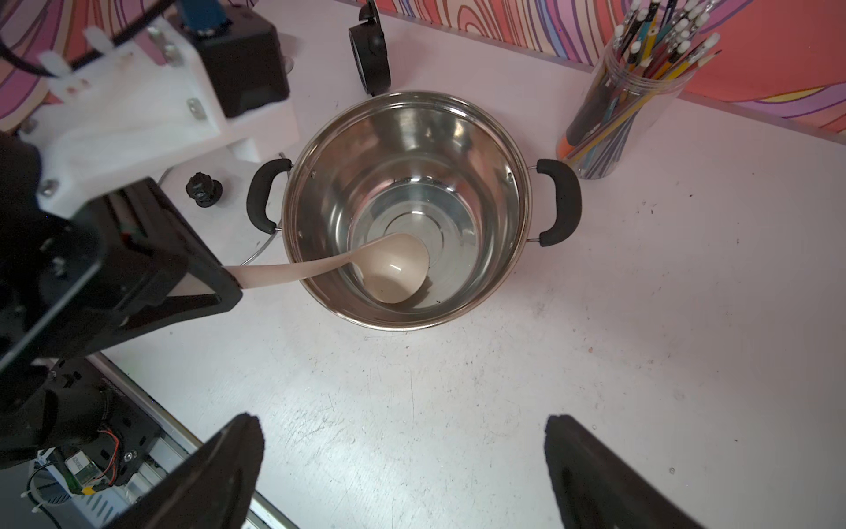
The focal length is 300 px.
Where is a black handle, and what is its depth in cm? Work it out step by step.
Location: (568, 191)
Edges: (558, 161), (560, 241)
Size in the image = √((560 - 558)² + (241 - 161)²) = 80 px
True size ≈ 7.5 cm
Depth = focal length × true size / size in the image = 300 × 7.5 / 80 = 28.1 cm
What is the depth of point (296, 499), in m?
0.349
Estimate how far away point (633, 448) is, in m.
0.323
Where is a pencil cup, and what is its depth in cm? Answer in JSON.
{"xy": [627, 100], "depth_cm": 30.7}
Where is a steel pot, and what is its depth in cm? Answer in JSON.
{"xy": [415, 166], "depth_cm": 43.1}
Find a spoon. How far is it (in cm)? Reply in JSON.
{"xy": [392, 261], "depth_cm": 37.2}
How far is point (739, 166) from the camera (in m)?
0.398
